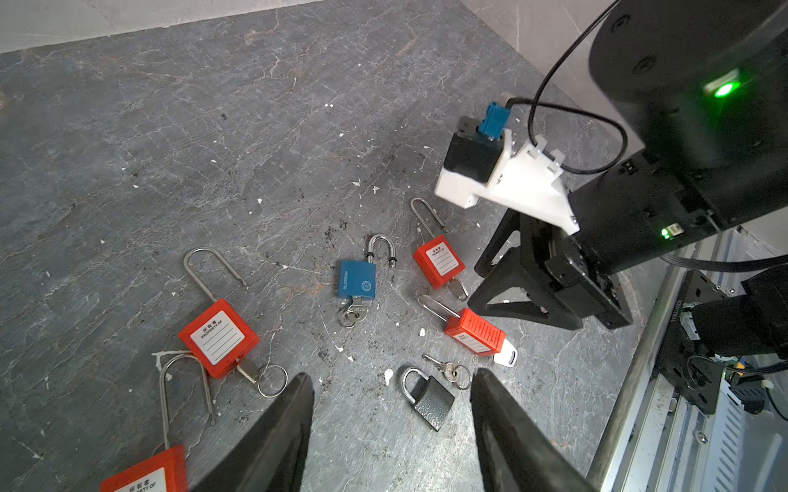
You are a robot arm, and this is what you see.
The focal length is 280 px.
1. In a copy of this image mirrored left-to-right, is the red lock at x=220, y=337 to the left or right of the blue padlock at x=357, y=272?
A. left
B. right
B
2. Suppose the blue padlock at x=357, y=272 and the red lock at x=220, y=337 switched positions. On which side of the blue padlock at x=357, y=272 would the red lock at x=220, y=337 then be, left or right?
A. left
B. right
B
3. Which direction, left or right as seen in the image, should the long-shackled red padlock at x=160, y=474 be nudged to get it farther from the black padlock at x=433, y=404?
A. left
B. right
A
4. Were the long-shackled red padlock at x=160, y=474 exchanged with an item placed at the very middle of the picture, in which direction, left or right, would the long-shackled red padlock at x=160, y=474 be carried?
A. left
B. right
B
5. In a depth visualization where nearer surfaces are drawn brighter, which would appear darker, the blue padlock at x=357, y=272 or the long-shackled red padlock at x=160, y=474?
A. the blue padlock
B. the long-shackled red padlock
A
